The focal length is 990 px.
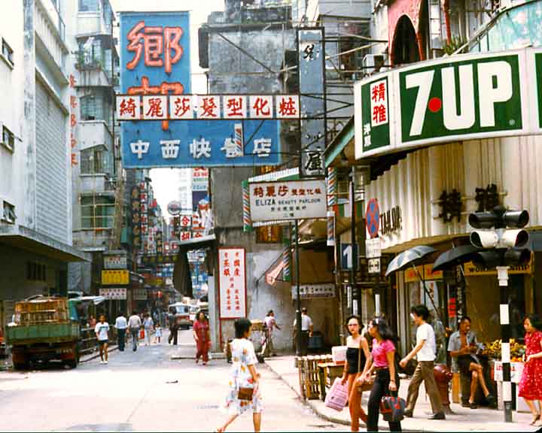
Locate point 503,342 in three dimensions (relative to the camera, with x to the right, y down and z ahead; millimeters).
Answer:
(3252, 1760, 13867)

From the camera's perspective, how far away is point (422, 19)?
76.0 feet

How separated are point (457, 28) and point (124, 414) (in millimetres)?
10568

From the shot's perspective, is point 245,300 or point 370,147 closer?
point 370,147

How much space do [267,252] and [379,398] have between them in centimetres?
2679

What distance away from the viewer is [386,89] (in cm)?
1762

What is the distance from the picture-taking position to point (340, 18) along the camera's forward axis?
33.7 meters

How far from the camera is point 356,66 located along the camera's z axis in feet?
109

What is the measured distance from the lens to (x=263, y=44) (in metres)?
40.8

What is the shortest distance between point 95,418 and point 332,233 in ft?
37.6

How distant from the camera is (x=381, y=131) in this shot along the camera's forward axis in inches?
704

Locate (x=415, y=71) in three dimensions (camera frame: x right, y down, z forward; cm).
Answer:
(246, -249, 1695)

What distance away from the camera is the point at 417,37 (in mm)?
23406

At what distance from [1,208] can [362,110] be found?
2652cm

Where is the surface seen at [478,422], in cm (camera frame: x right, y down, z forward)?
(302, 300, 1445)

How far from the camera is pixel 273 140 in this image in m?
36.3

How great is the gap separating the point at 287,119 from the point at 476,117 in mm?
13107

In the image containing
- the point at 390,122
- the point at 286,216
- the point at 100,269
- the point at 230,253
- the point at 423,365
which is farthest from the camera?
the point at 100,269

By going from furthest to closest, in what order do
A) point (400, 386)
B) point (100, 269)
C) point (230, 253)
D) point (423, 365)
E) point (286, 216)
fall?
1. point (100, 269)
2. point (230, 253)
3. point (286, 216)
4. point (400, 386)
5. point (423, 365)

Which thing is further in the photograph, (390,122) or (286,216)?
(286,216)

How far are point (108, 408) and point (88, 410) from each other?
359 mm

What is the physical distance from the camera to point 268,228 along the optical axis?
39312 millimetres
